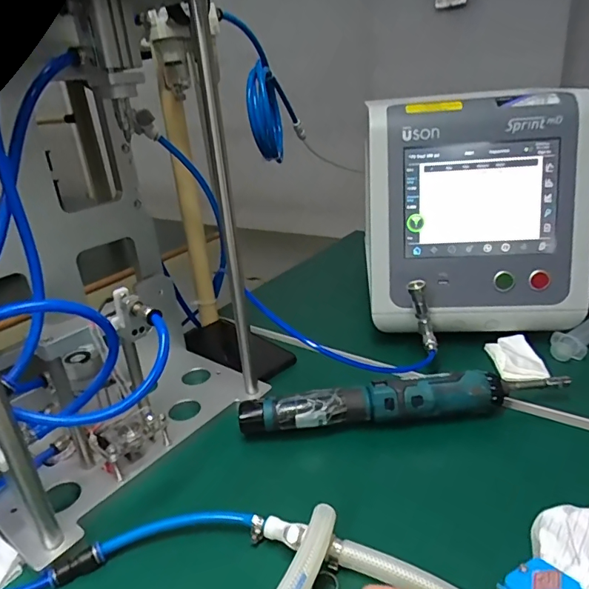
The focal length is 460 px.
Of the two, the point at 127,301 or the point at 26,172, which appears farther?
the point at 26,172

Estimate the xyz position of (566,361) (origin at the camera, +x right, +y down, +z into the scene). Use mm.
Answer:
(316, 78, 538)

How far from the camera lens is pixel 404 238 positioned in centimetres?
56.4

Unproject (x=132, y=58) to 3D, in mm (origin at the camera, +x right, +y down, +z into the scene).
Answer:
(-136, -199, 386)

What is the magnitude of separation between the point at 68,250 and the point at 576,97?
22.07 inches

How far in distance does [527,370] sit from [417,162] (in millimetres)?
267

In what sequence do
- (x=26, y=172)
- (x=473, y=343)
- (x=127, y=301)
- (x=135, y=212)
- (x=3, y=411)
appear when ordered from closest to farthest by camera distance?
(x=3, y=411)
(x=127, y=301)
(x=26, y=172)
(x=135, y=212)
(x=473, y=343)

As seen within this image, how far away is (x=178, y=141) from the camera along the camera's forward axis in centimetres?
61.2

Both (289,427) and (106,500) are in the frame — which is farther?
(289,427)

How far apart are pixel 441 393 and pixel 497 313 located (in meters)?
0.16

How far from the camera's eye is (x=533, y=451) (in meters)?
0.44

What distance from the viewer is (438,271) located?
55.7 centimetres

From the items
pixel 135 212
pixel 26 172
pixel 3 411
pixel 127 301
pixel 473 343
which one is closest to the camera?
pixel 3 411

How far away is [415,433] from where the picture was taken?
46.1 centimetres

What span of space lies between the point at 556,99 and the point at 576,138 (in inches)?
1.97

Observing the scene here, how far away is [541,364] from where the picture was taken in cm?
52.6

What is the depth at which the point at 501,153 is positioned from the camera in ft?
1.69

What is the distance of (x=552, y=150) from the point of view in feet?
1.66

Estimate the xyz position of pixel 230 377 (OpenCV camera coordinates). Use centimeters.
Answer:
(-7.6, 9.9, 55.1)

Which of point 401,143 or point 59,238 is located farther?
point 401,143

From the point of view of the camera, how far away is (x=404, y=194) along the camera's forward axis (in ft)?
1.82

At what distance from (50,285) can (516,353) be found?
1.703 feet

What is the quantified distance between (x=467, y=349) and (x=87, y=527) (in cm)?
45.5
